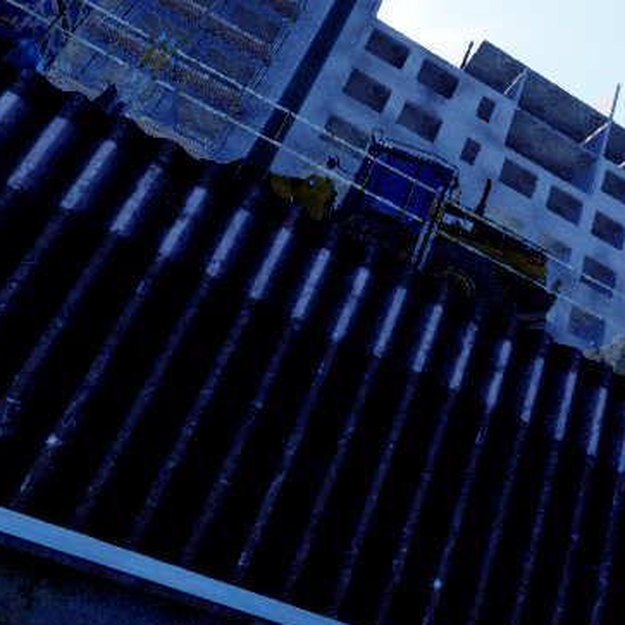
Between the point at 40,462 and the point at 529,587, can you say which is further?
the point at 529,587

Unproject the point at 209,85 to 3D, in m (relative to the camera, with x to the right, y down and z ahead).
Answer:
(-5.54, -12.85, 32.48)

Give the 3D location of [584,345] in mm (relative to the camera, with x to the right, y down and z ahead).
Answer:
(18404, 2201, 34761)

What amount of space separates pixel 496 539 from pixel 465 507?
0.51 metres

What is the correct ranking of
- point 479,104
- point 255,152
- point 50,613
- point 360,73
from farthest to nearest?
point 479,104
point 360,73
point 255,152
point 50,613

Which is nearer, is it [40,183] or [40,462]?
[40,462]

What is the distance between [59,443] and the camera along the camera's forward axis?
5.33m

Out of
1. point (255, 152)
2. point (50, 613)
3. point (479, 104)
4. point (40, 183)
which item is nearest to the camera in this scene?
point (50, 613)

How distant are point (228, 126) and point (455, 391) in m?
30.2

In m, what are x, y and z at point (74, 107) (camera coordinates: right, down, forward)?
(-2.40, -2.13, 6.19)

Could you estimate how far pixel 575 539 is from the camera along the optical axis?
6.07 meters

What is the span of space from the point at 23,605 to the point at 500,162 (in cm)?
3999

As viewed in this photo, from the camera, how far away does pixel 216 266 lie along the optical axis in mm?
6055

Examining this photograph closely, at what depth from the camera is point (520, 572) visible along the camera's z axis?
19.2 feet

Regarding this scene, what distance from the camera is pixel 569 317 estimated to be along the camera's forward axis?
115 ft

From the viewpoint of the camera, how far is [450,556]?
574 cm

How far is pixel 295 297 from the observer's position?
20.3 ft

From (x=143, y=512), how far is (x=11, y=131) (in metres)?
4.01

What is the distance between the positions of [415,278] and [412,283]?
10 cm

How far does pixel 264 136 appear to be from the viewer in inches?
276

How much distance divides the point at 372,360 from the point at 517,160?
119 feet

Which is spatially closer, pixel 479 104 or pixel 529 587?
pixel 529 587

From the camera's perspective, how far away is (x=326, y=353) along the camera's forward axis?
605 centimetres
